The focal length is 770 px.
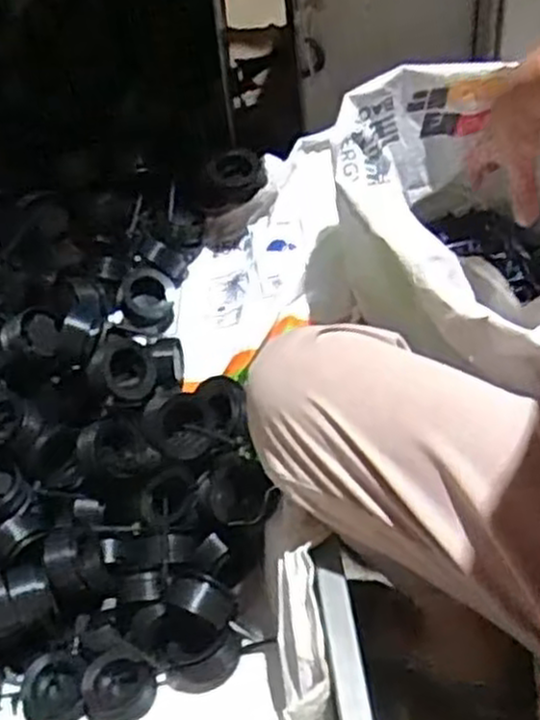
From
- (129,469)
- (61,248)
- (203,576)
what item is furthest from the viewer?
(61,248)

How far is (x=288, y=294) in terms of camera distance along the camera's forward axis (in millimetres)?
834

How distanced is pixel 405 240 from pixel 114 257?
1.273 feet

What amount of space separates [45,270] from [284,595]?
489mm

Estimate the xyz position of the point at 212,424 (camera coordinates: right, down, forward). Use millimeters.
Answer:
(-52, 62, 722)

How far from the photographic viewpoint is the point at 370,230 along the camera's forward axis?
0.670m

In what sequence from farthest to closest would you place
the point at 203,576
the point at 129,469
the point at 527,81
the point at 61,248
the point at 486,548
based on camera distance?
the point at 61,248 > the point at 129,469 > the point at 203,576 > the point at 527,81 > the point at 486,548

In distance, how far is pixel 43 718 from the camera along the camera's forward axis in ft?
2.238

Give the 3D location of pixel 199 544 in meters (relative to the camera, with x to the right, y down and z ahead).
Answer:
(-0.062, 0.169, 0.696)

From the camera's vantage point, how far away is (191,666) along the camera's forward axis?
0.649 metres

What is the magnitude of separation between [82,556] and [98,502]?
0.069m

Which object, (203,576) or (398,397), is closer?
(398,397)

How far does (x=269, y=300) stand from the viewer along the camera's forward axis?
0.842 metres

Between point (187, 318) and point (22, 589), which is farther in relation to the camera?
point (187, 318)

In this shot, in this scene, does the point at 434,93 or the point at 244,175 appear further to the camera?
the point at 244,175

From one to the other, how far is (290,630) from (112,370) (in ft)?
1.088

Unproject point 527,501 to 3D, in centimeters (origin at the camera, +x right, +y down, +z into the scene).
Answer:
(16.8, 9.3, 48.3)

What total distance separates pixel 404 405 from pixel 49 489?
0.407 m

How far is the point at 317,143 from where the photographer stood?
0.896m

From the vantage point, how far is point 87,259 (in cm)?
90.4

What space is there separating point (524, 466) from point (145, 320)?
1.641 ft

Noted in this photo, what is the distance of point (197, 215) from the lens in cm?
92.9

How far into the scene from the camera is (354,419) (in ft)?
1.679
